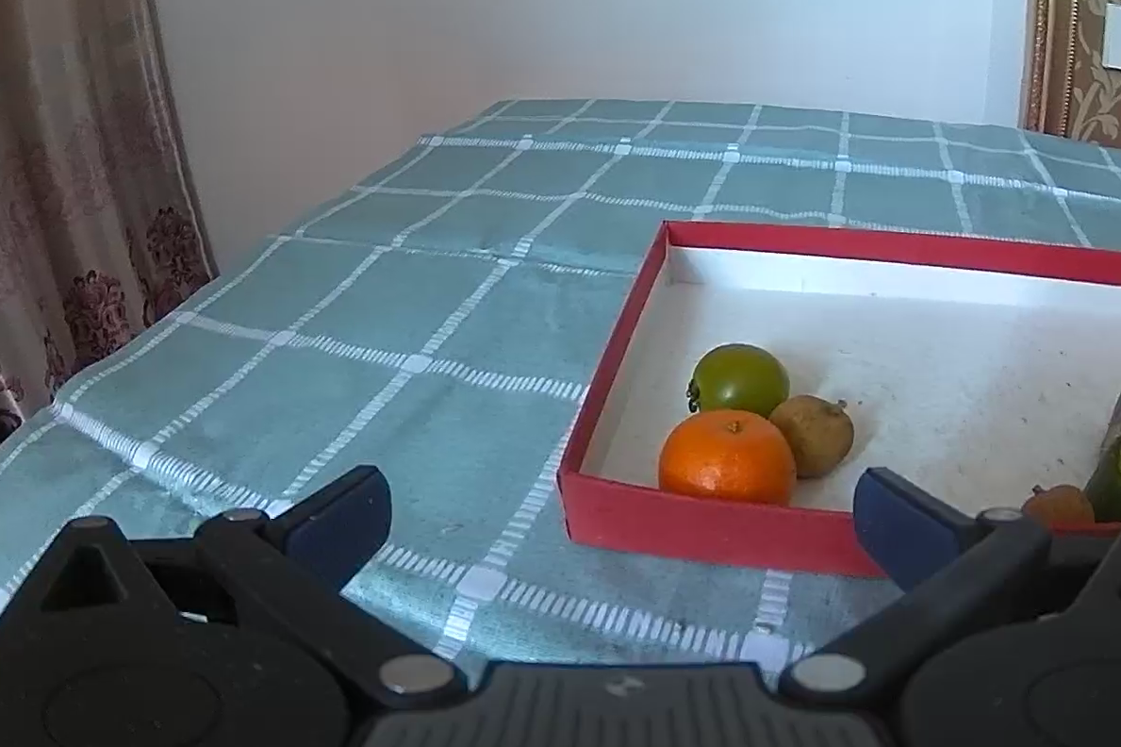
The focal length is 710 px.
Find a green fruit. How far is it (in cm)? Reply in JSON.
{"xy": [738, 373], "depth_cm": 25.2}
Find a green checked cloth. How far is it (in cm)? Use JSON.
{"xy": [424, 327], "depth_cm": 35.1}
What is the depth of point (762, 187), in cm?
49.9
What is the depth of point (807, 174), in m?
0.515
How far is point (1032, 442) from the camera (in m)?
0.246
